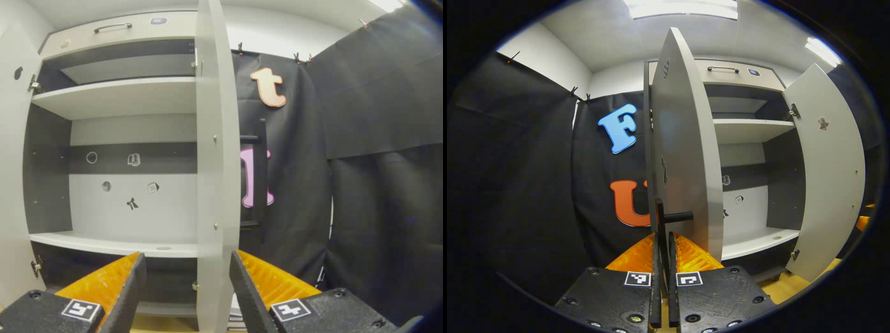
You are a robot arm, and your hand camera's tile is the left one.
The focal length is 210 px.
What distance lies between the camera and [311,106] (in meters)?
1.092

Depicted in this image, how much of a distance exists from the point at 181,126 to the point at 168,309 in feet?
2.140

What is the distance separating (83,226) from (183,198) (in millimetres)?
409

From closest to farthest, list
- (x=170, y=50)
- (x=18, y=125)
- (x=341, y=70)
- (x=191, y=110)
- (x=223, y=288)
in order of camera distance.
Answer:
(x=223, y=288), (x=18, y=125), (x=170, y=50), (x=191, y=110), (x=341, y=70)

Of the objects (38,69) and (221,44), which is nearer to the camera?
(221,44)

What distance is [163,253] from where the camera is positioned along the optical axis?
0.390m

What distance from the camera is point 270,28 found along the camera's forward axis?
1.159 m

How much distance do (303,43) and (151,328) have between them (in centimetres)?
192.2

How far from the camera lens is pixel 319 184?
1.045 m

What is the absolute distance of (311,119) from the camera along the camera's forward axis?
1079 millimetres

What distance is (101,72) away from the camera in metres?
0.551

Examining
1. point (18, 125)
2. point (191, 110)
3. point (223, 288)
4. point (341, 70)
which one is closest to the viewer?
point (223, 288)

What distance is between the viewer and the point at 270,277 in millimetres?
106

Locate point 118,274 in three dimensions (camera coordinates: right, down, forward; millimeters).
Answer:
(-61, 77, 100)

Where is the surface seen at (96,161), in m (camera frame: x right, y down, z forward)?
(-0.446, -0.025, 0.643)

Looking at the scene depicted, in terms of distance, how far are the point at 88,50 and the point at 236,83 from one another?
0.797 m

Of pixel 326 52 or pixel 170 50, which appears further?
pixel 326 52

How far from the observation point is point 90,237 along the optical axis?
48.8cm

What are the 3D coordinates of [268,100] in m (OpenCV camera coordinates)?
(0.267, -0.405, 1.054)

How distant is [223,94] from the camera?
0.173 metres

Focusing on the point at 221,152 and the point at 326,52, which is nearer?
the point at 221,152

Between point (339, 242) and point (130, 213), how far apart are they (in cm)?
108.2

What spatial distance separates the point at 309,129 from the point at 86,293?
3.907 ft
